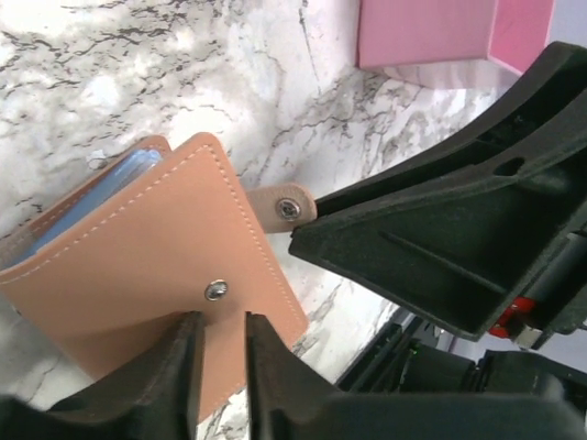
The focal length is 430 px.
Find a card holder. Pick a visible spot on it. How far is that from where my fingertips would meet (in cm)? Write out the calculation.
Where the fingertips would meet: at (223, 324), depth ≈ 14.9 cm
Card holder: at (141, 263), depth ≈ 12.3 cm
Forward = object depth - fingertip depth = 12.3 - 14.9 = -2.6 cm
Right of the fingertips ≈ -2.2 cm
Down from the fingertips ≈ -2.1 cm
Straight-line distance = √(forward² + right² + down²) = √((-2.6)² + (-2.2)² + (-2.1)²) = 4.0 cm
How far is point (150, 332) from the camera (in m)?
0.14
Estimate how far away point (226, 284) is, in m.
0.14
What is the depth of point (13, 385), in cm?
14.1
